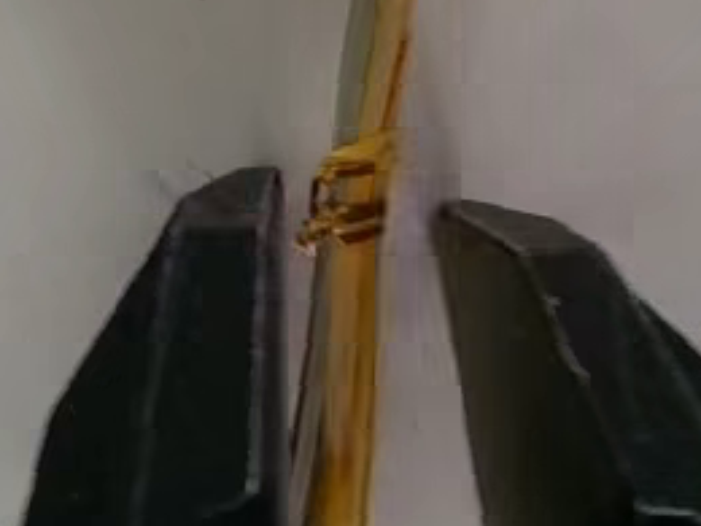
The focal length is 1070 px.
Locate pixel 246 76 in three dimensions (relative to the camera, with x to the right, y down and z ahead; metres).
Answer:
(-0.011, -0.019, 0.108)

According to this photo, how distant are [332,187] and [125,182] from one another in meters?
0.022

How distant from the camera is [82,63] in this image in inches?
4.20

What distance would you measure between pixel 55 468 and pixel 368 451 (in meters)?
0.047

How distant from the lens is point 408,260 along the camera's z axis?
106 millimetres

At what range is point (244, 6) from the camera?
106 millimetres

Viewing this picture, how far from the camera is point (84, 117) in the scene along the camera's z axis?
0.108m

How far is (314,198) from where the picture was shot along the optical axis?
0.343 ft

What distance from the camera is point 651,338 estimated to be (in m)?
0.077

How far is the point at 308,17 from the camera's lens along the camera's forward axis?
10.7 centimetres

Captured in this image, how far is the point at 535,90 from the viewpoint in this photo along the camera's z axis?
11.0cm

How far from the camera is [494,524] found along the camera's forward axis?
0.292 feet

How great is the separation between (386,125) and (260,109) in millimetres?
13

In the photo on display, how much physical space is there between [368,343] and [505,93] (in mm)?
30

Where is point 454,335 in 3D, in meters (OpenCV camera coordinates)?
(0.009, 0.006, 0.096)

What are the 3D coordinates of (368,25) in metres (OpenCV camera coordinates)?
(0.002, -0.024, 0.105)

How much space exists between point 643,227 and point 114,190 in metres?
0.055

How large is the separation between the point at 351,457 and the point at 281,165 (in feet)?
0.097
